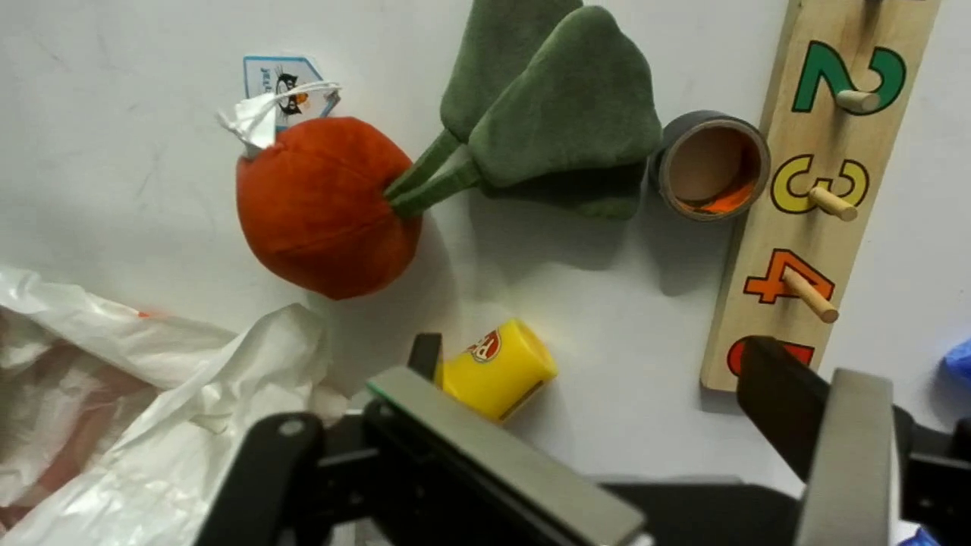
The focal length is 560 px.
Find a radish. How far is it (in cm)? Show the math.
Pixel: (326, 211)
Endpoints: (238, 200), (651, 80)
Span in the image = sqrt((651 - 238)**2 + (200 - 80)**2) = 430 px
Real span ~ 17.5 cm
Distance from the camera = focal length * real span / span in the image = 560 * 17.5 / 430 = 22.8 cm
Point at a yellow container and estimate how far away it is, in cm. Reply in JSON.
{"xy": [505, 368], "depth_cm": 27.1}
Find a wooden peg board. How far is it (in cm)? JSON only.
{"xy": [812, 190], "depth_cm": 24.8}
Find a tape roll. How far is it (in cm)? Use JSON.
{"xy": [714, 170], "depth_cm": 26.2}
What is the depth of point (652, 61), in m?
0.248
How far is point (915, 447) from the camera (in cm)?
9.5
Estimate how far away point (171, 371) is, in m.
0.296
